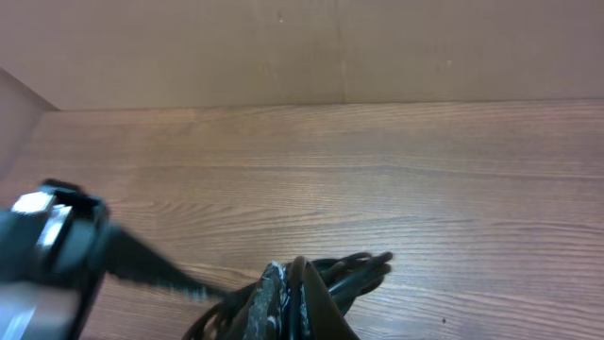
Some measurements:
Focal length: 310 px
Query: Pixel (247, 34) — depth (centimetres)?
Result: 56.3
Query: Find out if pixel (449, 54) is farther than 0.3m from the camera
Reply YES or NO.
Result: YES.
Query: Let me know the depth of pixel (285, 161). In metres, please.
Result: 0.657
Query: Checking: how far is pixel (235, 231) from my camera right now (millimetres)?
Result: 605
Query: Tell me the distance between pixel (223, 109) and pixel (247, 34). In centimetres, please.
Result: 24.2
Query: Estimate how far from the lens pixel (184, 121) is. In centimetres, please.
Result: 76.9
